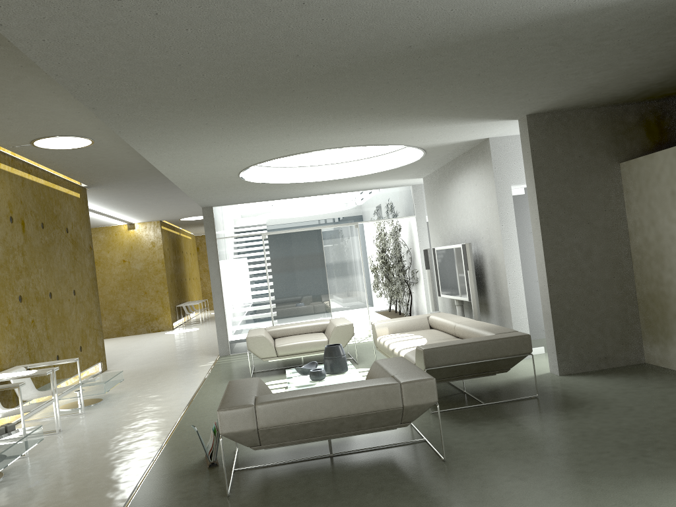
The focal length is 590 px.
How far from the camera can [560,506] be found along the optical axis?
311 centimetres

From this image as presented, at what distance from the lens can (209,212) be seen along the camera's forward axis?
1060cm

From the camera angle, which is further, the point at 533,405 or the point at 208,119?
the point at 533,405

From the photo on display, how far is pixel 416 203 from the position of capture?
1102 centimetres

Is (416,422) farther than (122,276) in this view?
No

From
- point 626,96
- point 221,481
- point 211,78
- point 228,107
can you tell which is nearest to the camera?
point 211,78

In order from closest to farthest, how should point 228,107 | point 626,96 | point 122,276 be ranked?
1. point 228,107
2. point 626,96
3. point 122,276

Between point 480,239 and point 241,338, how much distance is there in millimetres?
4929

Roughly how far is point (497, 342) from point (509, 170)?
2647 mm

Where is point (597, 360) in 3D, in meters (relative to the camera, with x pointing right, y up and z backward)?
(2.67, -1.10, -6.04)

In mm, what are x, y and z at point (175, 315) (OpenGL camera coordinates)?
(-5045, -1934, -18151)

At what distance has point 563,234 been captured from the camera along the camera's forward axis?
604 cm

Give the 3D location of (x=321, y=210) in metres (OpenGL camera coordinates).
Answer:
(-0.30, 0.80, -10.83)

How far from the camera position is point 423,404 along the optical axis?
13.0 feet

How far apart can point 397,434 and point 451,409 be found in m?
0.73

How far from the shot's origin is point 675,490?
3.14 m

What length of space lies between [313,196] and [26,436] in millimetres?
6795

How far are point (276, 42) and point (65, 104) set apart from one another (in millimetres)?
3438

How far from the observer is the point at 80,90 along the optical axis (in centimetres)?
369

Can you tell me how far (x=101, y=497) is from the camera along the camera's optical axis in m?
4.09

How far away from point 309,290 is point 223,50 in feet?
25.0

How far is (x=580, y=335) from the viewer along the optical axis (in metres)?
6.03

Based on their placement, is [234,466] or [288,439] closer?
[288,439]
